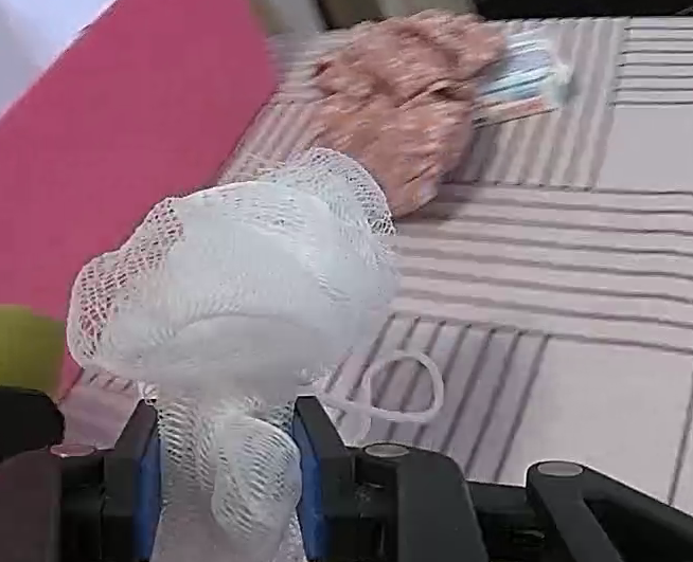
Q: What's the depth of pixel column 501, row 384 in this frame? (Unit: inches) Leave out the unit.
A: 10.3
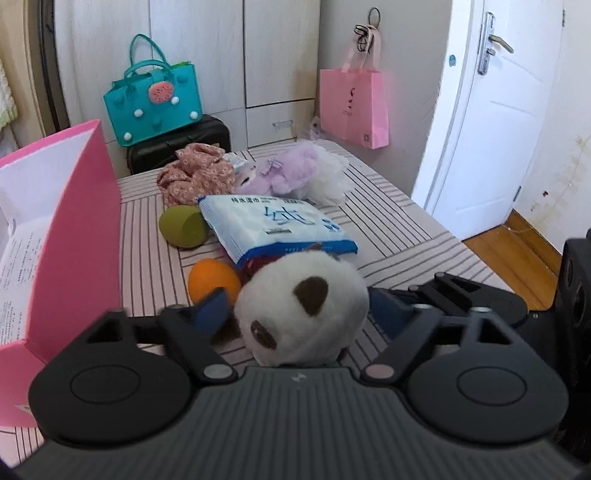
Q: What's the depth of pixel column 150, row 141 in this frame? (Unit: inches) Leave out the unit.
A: 29.4
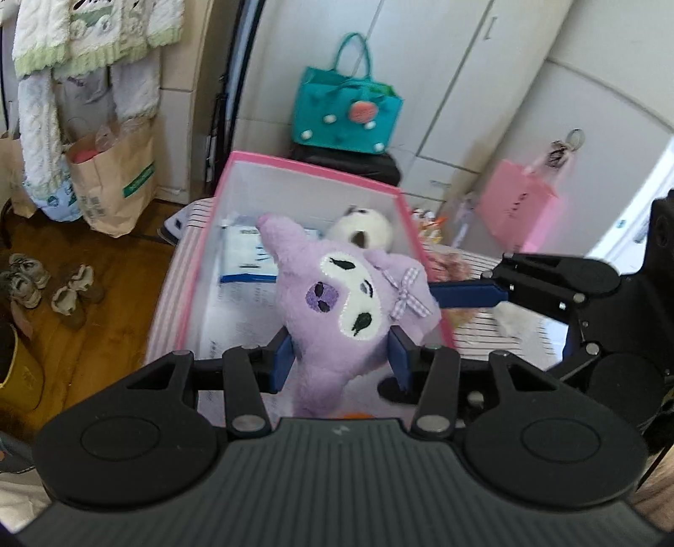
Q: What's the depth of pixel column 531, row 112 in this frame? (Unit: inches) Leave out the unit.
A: 38.9
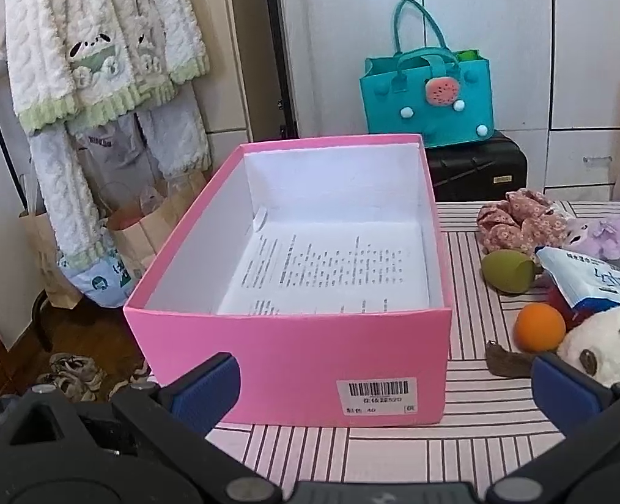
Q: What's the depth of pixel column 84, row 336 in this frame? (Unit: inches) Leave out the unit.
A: 57.3
